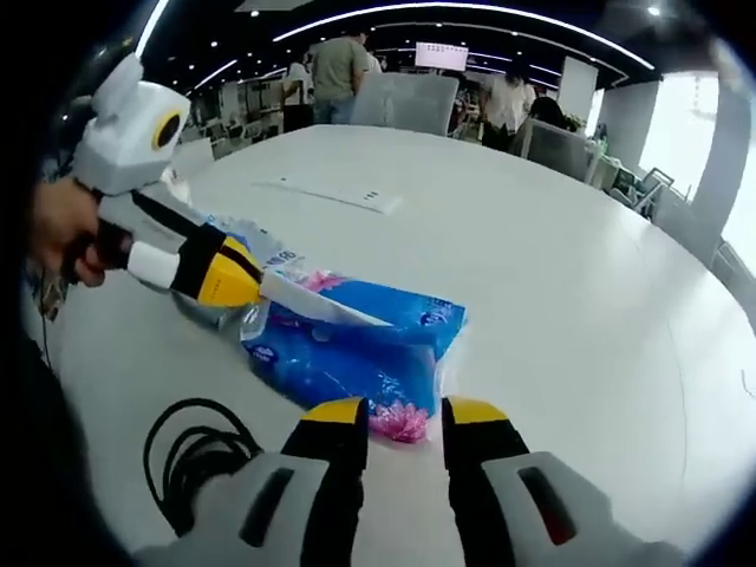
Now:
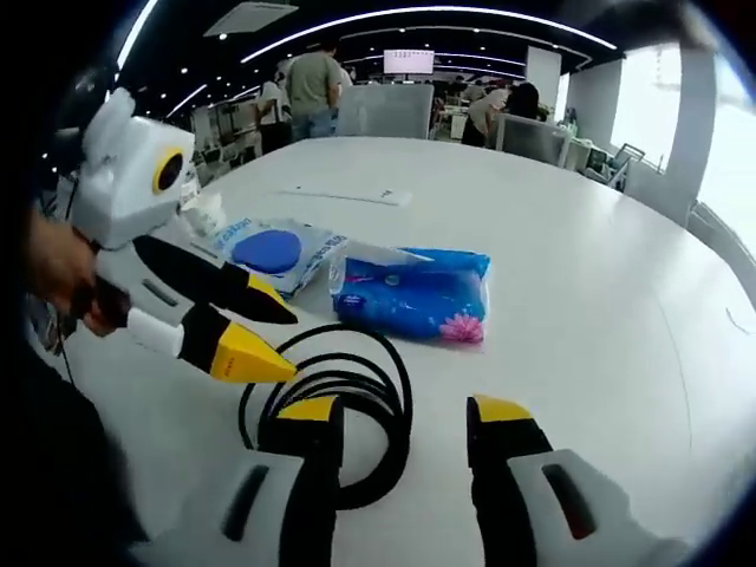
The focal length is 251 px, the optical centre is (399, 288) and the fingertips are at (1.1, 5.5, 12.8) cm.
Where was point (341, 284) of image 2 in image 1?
[262, 325]
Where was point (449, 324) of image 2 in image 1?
[381, 416]
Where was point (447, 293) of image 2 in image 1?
[389, 370]
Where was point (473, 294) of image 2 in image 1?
[427, 376]
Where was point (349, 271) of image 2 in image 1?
[273, 310]
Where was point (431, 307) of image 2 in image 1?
[362, 385]
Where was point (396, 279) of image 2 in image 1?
[325, 335]
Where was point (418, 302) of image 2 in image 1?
[346, 374]
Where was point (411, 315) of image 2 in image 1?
[331, 391]
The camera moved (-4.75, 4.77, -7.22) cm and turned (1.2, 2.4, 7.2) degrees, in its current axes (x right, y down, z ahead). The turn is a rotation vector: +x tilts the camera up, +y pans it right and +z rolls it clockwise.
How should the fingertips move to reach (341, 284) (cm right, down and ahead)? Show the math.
Same point in image 1: (262, 325)
Lens distortion: too large to triangulate
Depth by eye ≈ 22.7 cm
Right of the camera = (x - centre x) · depth / focal length = (341 - 399) · 22.7 / 251 = -5.2 cm
Down from the camera = (y - centre y) · depth / focal length = (284 - 288) · 22.7 / 251 = -0.4 cm
Offset = (right, down, depth) - fingertips = (-5.2, -0.4, 22.7) - (1.1, 5.5, 12.8) = (-6.3, -5.9, 9.9) cm
Between the fingers? no
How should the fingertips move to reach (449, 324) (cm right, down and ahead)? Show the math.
Same point in image 1: (381, 416)
Lens distortion: too large to triangulate
Depth by eye ≈ 20.4 cm
Right of the camera = (x - centre x) · depth / focal length = (449 - 399) · 20.4 / 251 = 4.1 cm
Down from the camera = (y - centre y) · depth / focal length = (324 - 288) · 20.4 / 251 = 2.9 cm
Offset = (right, down, depth) - fingertips = (4.1, 2.9, 20.4) - (1.1, 5.5, 12.8) = (3.0, -2.6, 7.6) cm
Between the fingers? no
